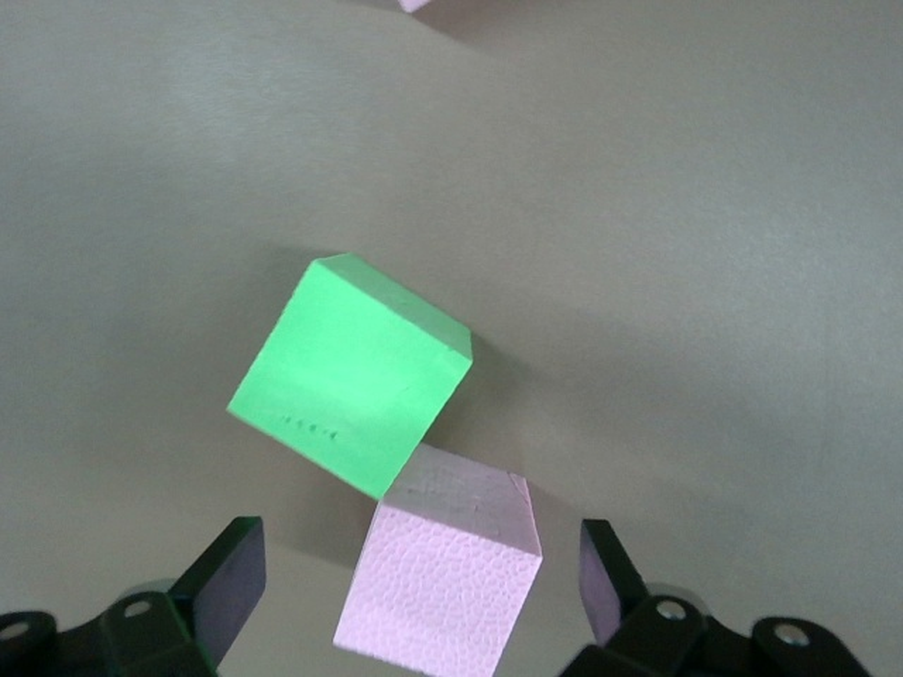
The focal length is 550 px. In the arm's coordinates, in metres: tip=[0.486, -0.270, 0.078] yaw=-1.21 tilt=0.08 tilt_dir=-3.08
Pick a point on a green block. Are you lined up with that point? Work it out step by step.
Green block: pixel (359, 366)
Spot straight below the gripper: (429, 503)
Offset right in the picture: about -0.021 m
Offset up in the picture: about 0.052 m
Picture right, in the arm's axes = (cos(yaw), sin(yaw)) = (cos(-1.21), sin(-1.21)) = (0.353, -0.936)
Picture up, in the arm's axes = (-sin(yaw), cos(yaw)) = (0.936, 0.353)
Move = offset right * picture right + offset up * picture up = -0.021 * (0.353, -0.936) + 0.052 * (0.936, 0.353) = (0.041, 0.038) m
Goal = tip + move = (0.486, -0.270) + (0.041, 0.038) = (0.527, -0.232) m
Distance to move = sqrt(0.041^2 + 0.038^2) = 0.056 m
Lined up (within 0.02 m)? 0.056 >= 0.02, so no
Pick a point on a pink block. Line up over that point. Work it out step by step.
Pink block: pixel (449, 560)
Spot straight below the gripper: (429, 503)
Offset right in the picture: about 0.007 m
Offset up in the picture: about -0.018 m
Picture right, in the arm's axes = (cos(yaw), sin(yaw)) = (cos(-1.21), sin(-1.21)) = (0.353, -0.936)
Picture up, in the arm's axes = (-sin(yaw), cos(yaw)) = (0.936, 0.353)
Move = offset right * picture right + offset up * picture up = 0.007 * (0.353, -0.936) + (-0.018) * (0.936, 0.353) = (-0.014, -0.013) m
Goal = tip + move = (0.486, -0.270) + (-0.014, -0.013) = (0.472, -0.283) m
Distance to move = sqrt((-0.014)^2 + (-0.013)^2) = 0.019 m
Lined up already (within 0.02 m)? 0.019 < 0.02, so yes
